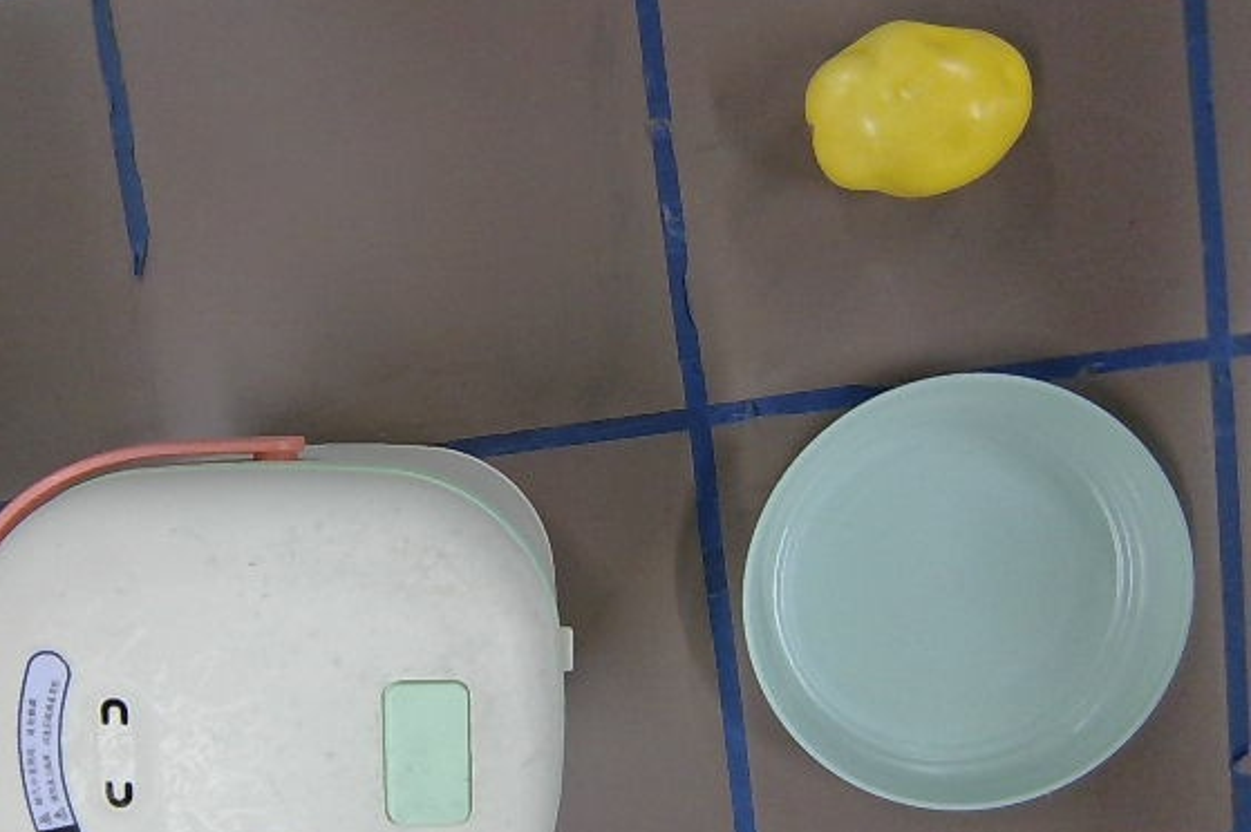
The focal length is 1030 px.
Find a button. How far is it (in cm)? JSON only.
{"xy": [428, 712], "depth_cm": 30.7}
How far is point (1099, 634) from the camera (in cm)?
47.2
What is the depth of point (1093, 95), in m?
0.453
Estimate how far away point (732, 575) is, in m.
0.483
